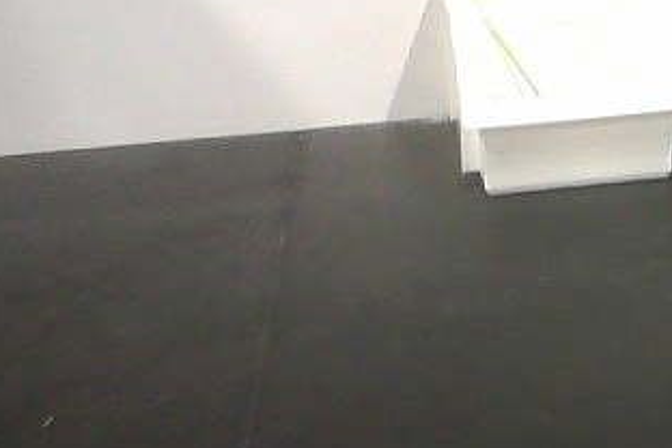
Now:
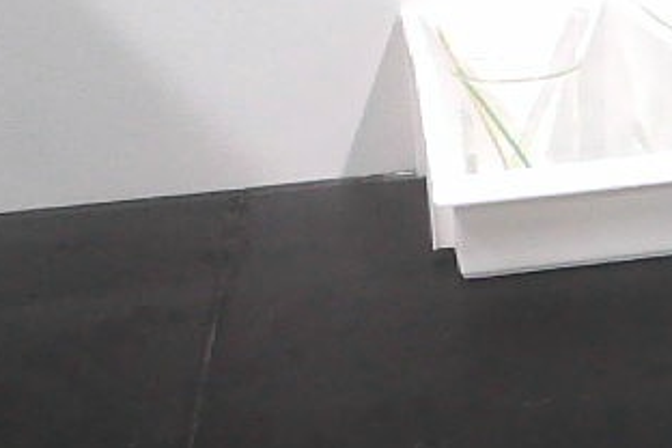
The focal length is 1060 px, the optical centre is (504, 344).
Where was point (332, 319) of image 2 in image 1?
[380, 223]
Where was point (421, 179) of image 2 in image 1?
[453, 122]
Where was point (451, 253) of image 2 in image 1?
[477, 175]
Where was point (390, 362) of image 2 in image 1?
[427, 252]
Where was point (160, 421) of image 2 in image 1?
[246, 290]
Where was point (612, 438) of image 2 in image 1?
[600, 301]
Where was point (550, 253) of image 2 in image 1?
[560, 173]
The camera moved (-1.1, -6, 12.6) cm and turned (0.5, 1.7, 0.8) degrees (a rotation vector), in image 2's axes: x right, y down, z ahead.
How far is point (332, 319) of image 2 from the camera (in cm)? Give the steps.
In image 1: (380, 223)
Lens distortion: small
Without the rotation = (380, 223) rotated by (-0.5, -1.7, -0.8) degrees = (347, 234)
Shift in y = 234 - 319 = -85 px
Pixels from centre = 234 - 344 = -110 px
Depth = (focal length × move down - pixels from centre × move ahead) / shift = (1060 × (-6) - (-110) × 12.6) / (-85) = (-6360 - (-1386)) / (-85) = -4974 / (-85) = 58.5 cm
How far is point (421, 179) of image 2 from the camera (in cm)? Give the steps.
In image 1: (453, 122)
Lens distortion: small
Without the rotation = (453, 122) rotated by (-0.5, -1.7, -0.8) degrees = (419, 132)
Shift in y = 132 - 179 = -47 px
Pixels from centre = 132 - 344 = -212 px
Depth = (focal length × move down - pixels from centre × move ahead) / shift = (1060 × (-6) - (-212) × 12.6) / (-47) = (-6360 - (-2671.2)) / (-47) = -3688.8 / (-47) = 78.5 cm
